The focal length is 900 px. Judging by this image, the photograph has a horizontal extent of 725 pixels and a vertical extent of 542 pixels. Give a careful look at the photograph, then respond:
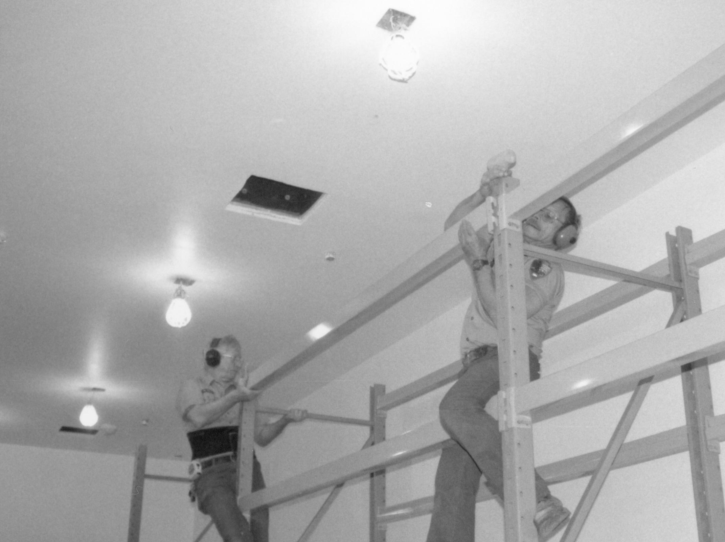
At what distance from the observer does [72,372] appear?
720 centimetres

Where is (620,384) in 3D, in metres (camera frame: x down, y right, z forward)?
(0.46, 1.05, 3.63)

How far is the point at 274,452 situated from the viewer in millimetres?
7548

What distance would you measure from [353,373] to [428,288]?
157 cm

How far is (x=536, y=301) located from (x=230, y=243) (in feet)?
7.77

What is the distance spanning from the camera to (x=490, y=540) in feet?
14.9

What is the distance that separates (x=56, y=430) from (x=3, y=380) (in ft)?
6.16

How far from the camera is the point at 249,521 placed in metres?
4.22

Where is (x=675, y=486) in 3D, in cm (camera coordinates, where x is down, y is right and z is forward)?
(85, 123, 351)

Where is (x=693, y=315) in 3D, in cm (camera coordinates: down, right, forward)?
(16, 120, 327)

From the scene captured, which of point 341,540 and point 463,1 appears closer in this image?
point 463,1

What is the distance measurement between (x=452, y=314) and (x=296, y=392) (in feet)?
7.10

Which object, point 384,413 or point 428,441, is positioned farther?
point 384,413

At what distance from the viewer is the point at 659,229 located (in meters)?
3.96

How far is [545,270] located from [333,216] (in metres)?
1.75

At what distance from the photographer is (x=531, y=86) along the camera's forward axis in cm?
348

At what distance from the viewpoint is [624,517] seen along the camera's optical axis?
146 inches

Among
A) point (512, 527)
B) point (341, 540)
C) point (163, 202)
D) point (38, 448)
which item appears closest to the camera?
point (512, 527)

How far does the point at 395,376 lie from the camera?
19.5 ft

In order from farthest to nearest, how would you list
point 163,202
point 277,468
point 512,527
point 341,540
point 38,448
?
point 38,448
point 277,468
point 341,540
point 163,202
point 512,527

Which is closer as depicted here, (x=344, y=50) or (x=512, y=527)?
(x=512, y=527)

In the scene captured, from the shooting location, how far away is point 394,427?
5.62 m

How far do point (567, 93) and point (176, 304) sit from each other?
2.52 metres
